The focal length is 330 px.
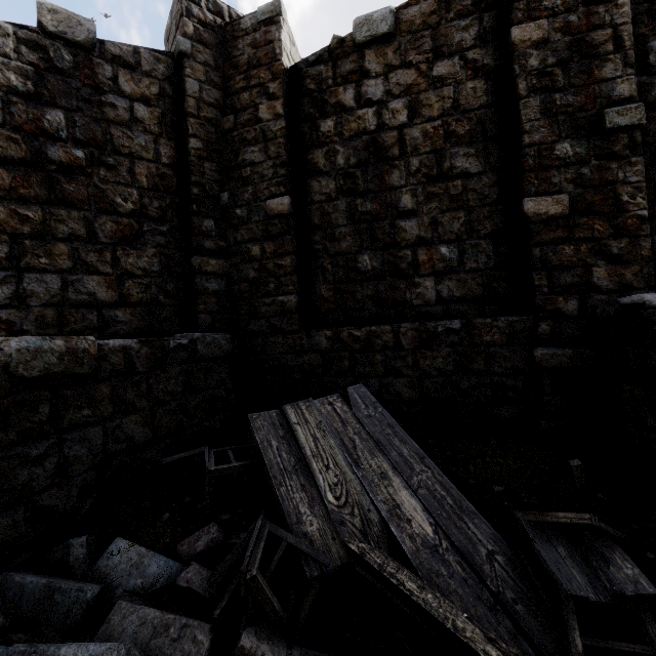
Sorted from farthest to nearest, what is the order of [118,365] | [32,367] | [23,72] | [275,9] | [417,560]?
[275,9] → [23,72] → [118,365] → [32,367] → [417,560]

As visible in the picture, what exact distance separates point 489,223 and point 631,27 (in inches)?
107

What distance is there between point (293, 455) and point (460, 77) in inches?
229

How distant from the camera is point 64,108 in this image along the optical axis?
4.74m

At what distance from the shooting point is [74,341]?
3.03 m

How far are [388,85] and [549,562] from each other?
20.6 ft

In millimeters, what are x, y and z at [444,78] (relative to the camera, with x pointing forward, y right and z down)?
(5012, 1778, -3814)

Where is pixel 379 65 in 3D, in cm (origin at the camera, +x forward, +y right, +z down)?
(532, 84, -427)

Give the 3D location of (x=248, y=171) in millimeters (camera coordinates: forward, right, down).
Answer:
(5723, -1386, -2727)

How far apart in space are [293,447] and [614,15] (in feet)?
21.4

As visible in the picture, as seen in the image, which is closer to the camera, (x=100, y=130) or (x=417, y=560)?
(x=417, y=560)

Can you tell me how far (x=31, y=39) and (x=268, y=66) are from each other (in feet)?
10.8

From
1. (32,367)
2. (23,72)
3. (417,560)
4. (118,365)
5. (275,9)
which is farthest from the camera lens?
(275,9)

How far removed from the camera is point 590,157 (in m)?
4.19

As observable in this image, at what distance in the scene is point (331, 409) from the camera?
379 cm

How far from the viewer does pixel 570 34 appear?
424 centimetres

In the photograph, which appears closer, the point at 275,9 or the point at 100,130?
the point at 100,130

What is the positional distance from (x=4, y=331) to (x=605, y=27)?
863cm

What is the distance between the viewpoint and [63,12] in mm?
4723

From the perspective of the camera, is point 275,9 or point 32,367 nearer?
point 32,367

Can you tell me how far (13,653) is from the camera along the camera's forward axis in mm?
1682

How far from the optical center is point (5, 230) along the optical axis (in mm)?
4332

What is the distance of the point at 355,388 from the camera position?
407cm
